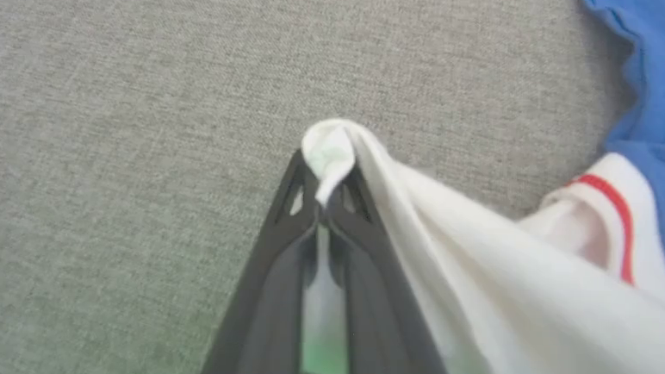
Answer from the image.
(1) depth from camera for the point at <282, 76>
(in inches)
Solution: Estimated at 5.1 inches.
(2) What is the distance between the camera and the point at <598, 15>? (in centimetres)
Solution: 13.8 centimetres from the camera.
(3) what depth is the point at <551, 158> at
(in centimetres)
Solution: The camera is 12.2 centimetres from the point at <551, 158>.
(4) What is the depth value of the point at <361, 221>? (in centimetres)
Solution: About 8.3 centimetres from the camera.
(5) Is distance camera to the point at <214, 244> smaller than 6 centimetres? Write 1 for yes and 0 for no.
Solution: 0
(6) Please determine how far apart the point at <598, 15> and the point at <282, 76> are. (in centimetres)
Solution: Somewhere around 10.8 centimetres.
